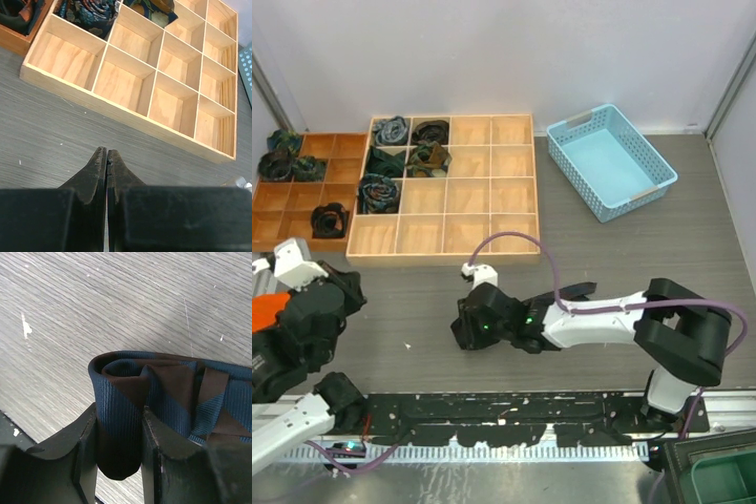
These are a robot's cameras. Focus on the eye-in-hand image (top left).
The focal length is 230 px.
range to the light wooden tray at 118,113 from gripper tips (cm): 25.2
